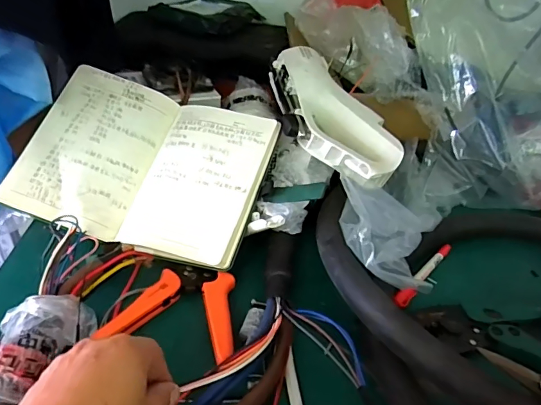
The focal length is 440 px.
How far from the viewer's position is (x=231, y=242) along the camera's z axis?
47.3cm

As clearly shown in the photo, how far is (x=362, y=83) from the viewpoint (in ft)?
2.209

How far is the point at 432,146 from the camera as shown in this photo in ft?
1.986

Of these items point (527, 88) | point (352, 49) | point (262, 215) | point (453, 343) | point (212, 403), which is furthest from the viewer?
point (352, 49)

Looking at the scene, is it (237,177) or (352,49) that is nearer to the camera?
(237,177)

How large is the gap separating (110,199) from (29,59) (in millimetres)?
179

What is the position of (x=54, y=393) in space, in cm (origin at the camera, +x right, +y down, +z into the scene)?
(-11.8, 10.4, 23.6)

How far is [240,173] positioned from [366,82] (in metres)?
0.279

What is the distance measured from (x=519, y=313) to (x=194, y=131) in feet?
1.374

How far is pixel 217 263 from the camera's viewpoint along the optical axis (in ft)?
1.508

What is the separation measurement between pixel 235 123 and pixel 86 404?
389mm

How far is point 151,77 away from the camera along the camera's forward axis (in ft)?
2.051

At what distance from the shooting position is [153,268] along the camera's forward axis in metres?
0.484

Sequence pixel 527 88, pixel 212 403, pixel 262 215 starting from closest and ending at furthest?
pixel 212 403 → pixel 262 215 → pixel 527 88

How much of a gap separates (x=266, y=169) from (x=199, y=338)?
21.1cm

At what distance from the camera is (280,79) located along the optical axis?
598 millimetres

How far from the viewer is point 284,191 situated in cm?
50.3

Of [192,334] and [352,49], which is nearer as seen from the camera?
[192,334]

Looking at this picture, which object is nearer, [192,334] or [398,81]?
[192,334]

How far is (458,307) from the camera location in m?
0.458

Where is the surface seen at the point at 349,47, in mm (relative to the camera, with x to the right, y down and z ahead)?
(122, -242, 687)

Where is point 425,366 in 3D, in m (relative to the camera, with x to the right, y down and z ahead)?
(0.122, 0.130, 0.351)

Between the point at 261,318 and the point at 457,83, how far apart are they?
379 mm
